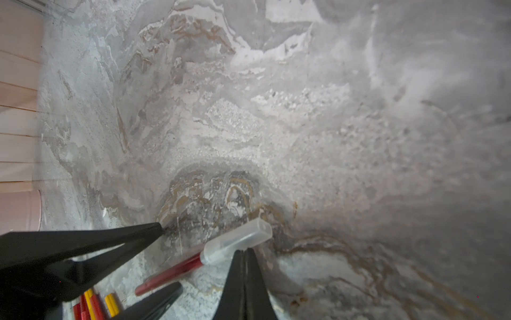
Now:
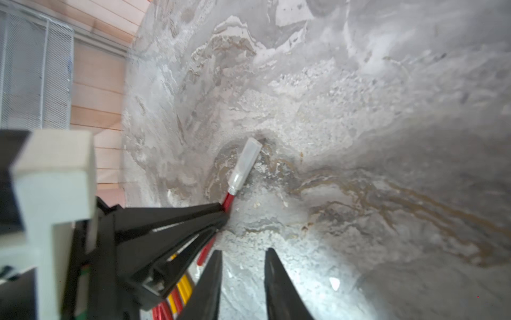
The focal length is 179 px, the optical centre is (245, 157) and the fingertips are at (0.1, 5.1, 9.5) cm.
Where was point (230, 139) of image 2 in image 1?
[193, 160]
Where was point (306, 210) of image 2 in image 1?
[298, 279]
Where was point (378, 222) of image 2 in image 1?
[400, 318]
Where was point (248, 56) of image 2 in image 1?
[224, 53]
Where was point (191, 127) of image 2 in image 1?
[137, 132]
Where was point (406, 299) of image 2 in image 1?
out of view
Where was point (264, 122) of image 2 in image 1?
[244, 149]
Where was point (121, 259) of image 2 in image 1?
out of view
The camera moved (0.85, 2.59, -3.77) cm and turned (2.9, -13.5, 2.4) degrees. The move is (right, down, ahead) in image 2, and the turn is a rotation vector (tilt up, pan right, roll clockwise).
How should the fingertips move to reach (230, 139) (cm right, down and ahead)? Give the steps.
Same point in image 1: (193, 160)
Lens distortion: small
With the camera's turn undone = (193, 160) rotated by (-2.9, 13.5, -2.4) degrees = (237, 170)
Parallax in y = 170 - 139 = 31 px
Pixels from centre = 170 - 157 = 13 px
Depth = (focal length * move down - pixels from centre * move ahead) / parallax = (179 * 2.59 - 13 * (-3.77)) / 31 = (463.61 - (-49.01)) / 31 = 512.62 / 31 = 16.5 cm
Right of the camera = (x - centre x) * depth / focal length = (230 - 245) * 16.5 / 179 = -1.4 cm
Down from the camera = (y - centre y) * depth / focal length = (139 - 157) * 16.5 / 179 = -1.7 cm
Offset = (right, down, depth) - fingertips = (-1.4, -1.7, 16.5) - (0.1, 5.1, 9.5) = (-1.5, -6.8, 7.0) cm
Between the fingers? no
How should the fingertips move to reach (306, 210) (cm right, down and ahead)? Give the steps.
Same point in image 1: (298, 279)
Lens distortion: small
With the camera's turn undone = (298, 279) rotated by (-2.9, 13.5, -2.4) degrees = (358, 304)
Parallax in y = 304 - 210 = 94 px
Pixels from centre = 304 - 157 = 147 px
Depth = (focal length * move down - pixels from centre * move ahead) / parallax = (179 * 2.59 - 147 * (-3.77)) / 94 = (463.61 - (-554.19)) / 94 = 1017.8 / 94 = 10.8 cm
Right of the camera ≈ 3.7 cm
Down from the camera ≈ 3.0 cm
Offset = (right, down, depth) - fingertips = (3.7, 3.0, 10.8) - (0.1, 5.1, 9.5) = (3.6, -2.1, 1.3) cm
Between the fingers? no
